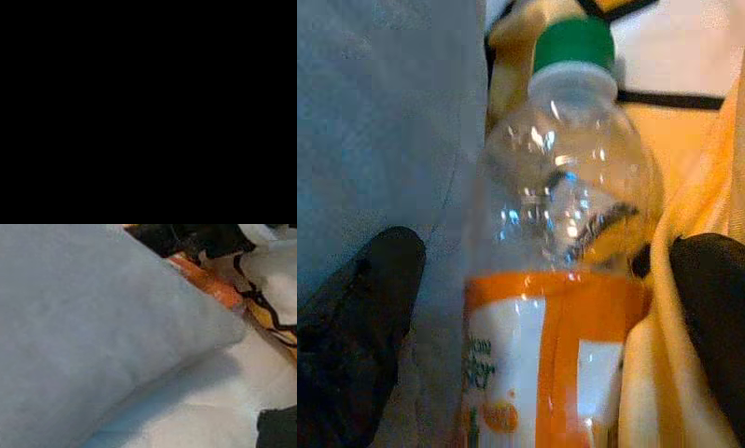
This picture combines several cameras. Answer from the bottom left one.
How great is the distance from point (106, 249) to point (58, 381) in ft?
0.299

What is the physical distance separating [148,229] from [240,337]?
96 mm

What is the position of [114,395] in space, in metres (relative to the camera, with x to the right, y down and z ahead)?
(-0.019, 0.034, 0.257)

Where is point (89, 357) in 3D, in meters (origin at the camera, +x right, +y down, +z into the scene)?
(-0.031, 0.012, 0.243)

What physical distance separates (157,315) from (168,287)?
2.2cm

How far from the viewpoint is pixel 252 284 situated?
38.0 cm

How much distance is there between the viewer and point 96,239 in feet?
0.911

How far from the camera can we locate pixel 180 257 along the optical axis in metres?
0.373

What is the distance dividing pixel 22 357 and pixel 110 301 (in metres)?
0.065

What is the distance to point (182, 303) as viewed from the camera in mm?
290

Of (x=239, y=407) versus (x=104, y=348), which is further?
(x=239, y=407)

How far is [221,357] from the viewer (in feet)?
1.258

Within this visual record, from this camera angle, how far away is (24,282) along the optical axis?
0.791 ft

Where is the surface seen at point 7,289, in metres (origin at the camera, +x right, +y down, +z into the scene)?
(-0.073, -0.024, 0.235)

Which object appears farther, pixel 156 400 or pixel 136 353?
pixel 156 400

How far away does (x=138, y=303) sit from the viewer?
27.3 cm

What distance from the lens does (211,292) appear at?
36.1cm

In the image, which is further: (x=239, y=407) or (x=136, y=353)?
(x=239, y=407)

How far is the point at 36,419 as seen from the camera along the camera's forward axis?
218mm

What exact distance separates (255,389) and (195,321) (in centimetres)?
11.5

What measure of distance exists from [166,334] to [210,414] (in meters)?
0.103
